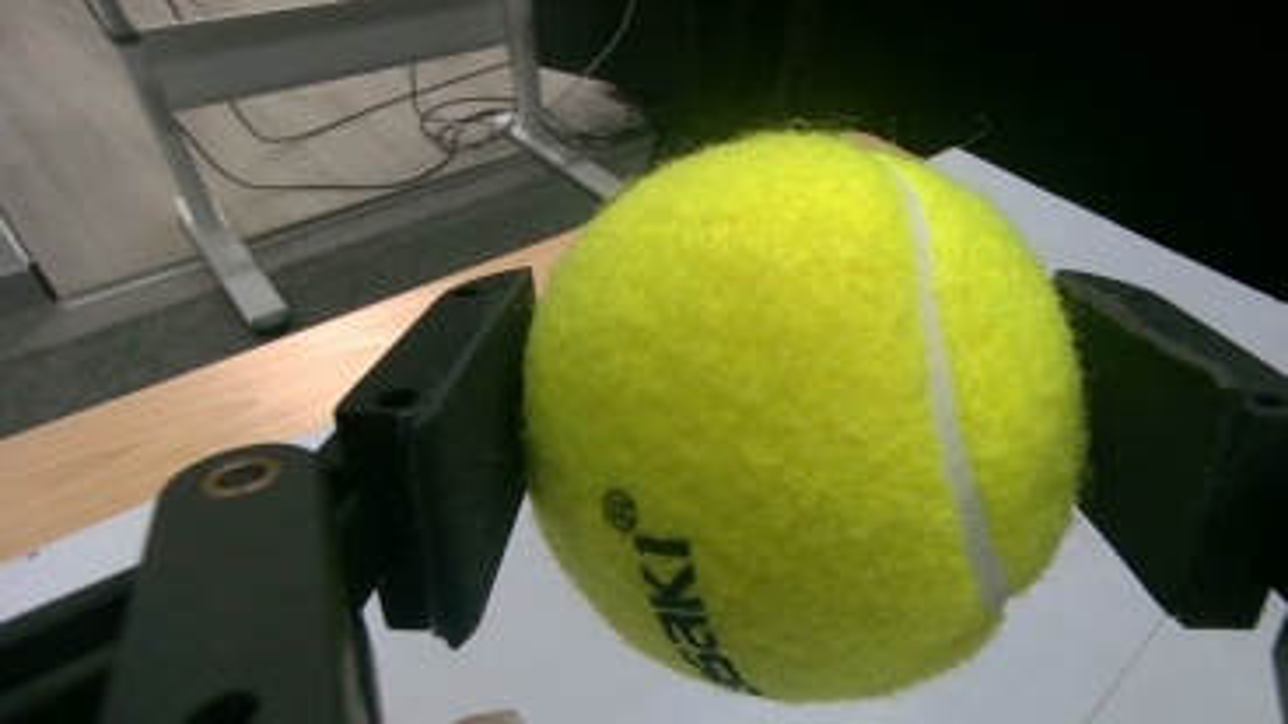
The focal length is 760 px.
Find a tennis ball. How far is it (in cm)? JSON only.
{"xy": [806, 438], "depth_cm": 7.4}
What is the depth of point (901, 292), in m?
0.075
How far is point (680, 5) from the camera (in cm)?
172.9
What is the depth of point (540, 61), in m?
2.007
